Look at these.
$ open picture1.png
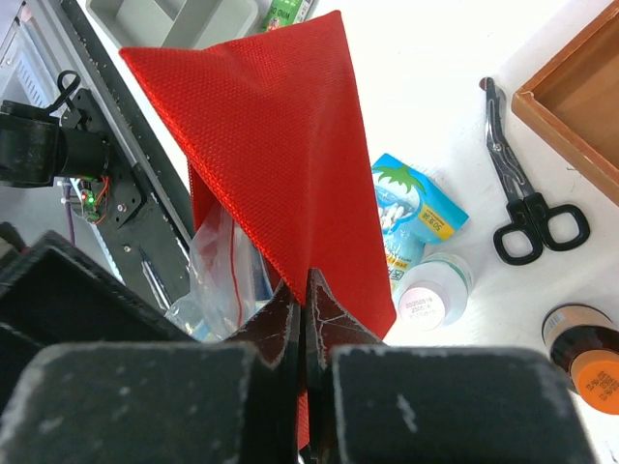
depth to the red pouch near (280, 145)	0.11 meters
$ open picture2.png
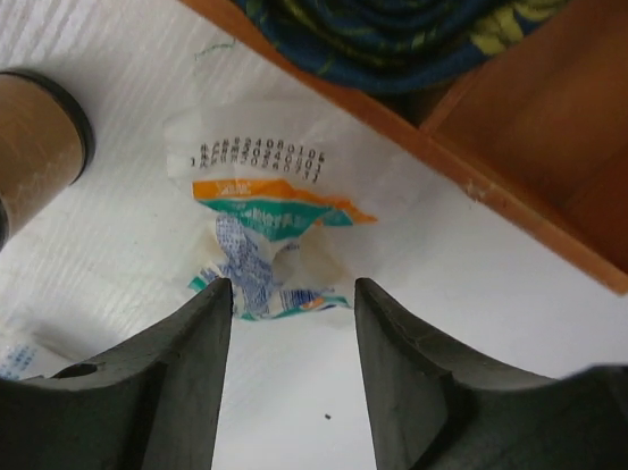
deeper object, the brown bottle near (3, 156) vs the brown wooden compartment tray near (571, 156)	the brown wooden compartment tray
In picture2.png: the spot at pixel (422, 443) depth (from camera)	0.07 meters
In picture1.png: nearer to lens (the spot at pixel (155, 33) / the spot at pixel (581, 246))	the spot at pixel (581, 246)
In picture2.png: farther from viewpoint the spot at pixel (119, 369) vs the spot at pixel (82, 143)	the spot at pixel (82, 143)
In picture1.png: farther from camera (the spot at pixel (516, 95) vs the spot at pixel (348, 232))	the spot at pixel (516, 95)
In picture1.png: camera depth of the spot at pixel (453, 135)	0.31 meters
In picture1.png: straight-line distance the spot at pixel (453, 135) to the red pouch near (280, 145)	0.24 meters
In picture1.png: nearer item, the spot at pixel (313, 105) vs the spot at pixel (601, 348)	the spot at pixel (313, 105)
